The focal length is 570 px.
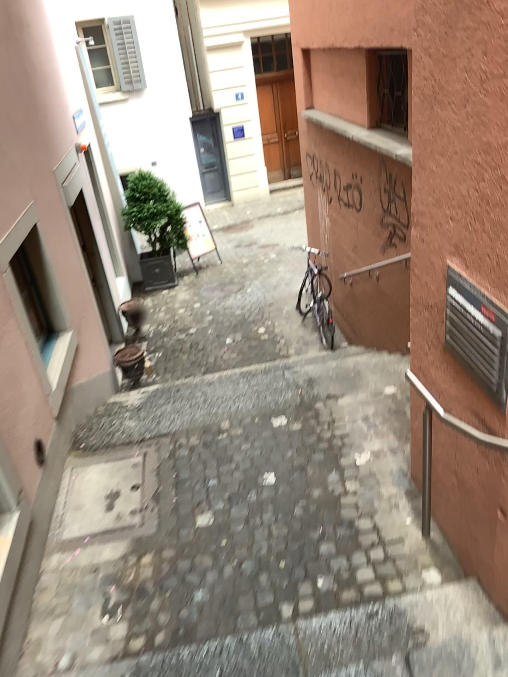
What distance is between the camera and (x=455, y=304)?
2.15m

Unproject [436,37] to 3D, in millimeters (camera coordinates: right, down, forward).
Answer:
(652, -1044, 2012)

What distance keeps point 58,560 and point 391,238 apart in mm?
3512

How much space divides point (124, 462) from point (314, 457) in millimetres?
1297

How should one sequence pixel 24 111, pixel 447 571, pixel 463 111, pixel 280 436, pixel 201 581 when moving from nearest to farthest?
pixel 463 111, pixel 447 571, pixel 201 581, pixel 280 436, pixel 24 111

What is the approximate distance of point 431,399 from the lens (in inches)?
98.6

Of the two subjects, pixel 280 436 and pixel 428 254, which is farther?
pixel 280 436

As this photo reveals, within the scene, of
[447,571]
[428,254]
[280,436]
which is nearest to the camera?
[428,254]

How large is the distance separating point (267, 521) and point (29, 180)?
3109mm

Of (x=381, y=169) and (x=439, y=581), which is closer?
(x=439, y=581)

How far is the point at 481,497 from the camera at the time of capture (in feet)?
7.49

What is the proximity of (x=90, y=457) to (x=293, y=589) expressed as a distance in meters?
1.86

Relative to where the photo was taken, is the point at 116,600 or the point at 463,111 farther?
the point at 116,600

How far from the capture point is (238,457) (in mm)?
3756

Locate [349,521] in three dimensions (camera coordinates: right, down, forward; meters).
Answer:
(0.52, 1.03, 3.08)

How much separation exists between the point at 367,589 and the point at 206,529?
97 cm

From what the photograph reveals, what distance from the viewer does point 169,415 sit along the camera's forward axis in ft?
14.4

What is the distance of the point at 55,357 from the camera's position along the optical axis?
4199 millimetres

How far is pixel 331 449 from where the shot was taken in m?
3.67

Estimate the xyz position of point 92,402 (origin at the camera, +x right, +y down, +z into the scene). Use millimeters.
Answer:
(-1340, 593, 4742)

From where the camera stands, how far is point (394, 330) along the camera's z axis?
4750 millimetres

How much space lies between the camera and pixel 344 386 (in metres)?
4.39

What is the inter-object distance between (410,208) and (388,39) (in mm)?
2008
